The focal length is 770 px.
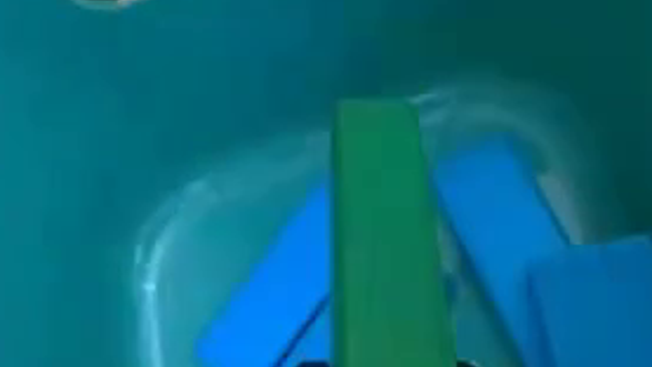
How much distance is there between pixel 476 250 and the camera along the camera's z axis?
7.89 inches

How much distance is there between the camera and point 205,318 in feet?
0.781

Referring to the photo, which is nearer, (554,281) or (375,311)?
(375,311)

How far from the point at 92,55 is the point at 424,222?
4.71 inches

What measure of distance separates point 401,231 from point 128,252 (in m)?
0.155

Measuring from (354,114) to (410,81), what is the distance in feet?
0.304

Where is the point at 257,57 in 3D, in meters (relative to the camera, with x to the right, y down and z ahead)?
(-0.019, -0.033, 0.210)

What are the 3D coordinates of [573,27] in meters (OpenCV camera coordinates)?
(0.057, -0.036, 0.181)

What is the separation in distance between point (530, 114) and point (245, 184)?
0.295 feet

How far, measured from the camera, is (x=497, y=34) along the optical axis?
20.1 cm

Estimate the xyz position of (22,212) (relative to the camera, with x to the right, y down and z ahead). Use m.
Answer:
(-0.083, 0.008, 0.207)

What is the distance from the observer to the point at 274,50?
0.682ft

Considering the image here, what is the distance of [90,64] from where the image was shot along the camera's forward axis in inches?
7.82

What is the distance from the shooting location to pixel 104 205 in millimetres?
233

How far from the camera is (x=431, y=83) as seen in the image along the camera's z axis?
8.78 inches

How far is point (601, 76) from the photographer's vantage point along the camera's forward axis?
0.185 meters

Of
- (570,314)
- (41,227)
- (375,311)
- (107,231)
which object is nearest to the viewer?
(375,311)

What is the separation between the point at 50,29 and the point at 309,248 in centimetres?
8.9

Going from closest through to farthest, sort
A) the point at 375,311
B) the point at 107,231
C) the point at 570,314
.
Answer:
the point at 375,311, the point at 570,314, the point at 107,231

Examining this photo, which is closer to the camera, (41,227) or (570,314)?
(570,314)

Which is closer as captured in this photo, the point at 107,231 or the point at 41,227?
the point at 41,227

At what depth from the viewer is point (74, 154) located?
0.215m

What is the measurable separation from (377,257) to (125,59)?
121mm
